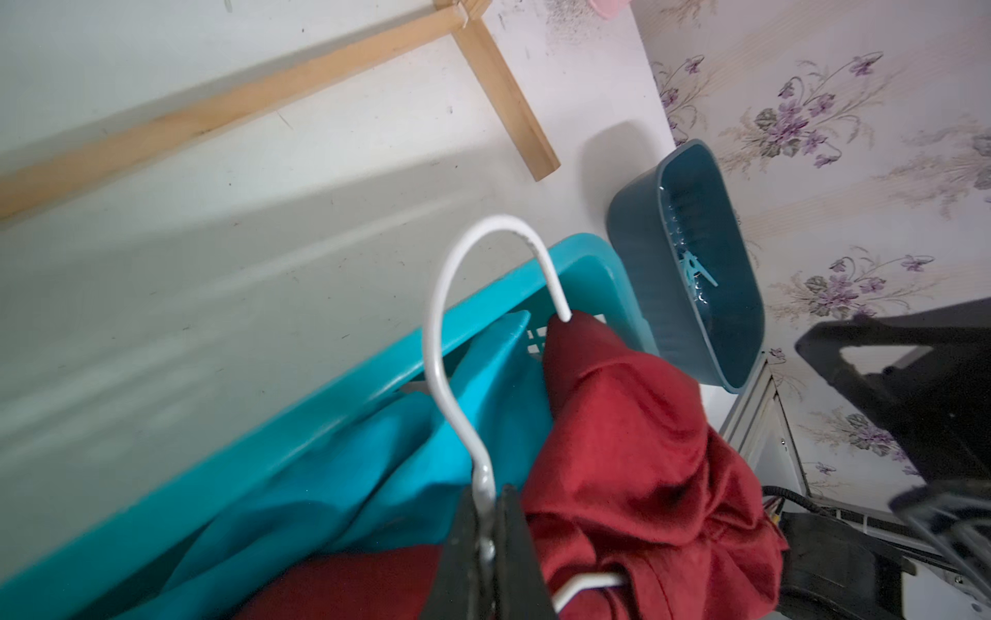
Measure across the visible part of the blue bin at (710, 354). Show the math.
Real size ≈ 21.9 cm
Edge pixels: (652, 169), (728, 390)
Apparent size = sqrt((728 - 652)^2 + (390 - 169)^2) = 234 px
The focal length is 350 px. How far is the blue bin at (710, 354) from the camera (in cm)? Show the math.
Distance from the camera = focal length * real size / apparent size = 350 * 21.9 / 234 = 32.8 cm
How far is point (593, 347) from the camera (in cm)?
15.9
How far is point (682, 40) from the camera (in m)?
0.501
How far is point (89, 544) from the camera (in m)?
0.076
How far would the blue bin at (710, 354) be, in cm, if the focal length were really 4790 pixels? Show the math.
Distance from the camera = focal length * real size / apparent size = 4790 * 21.9 / 234 = 448.3 cm
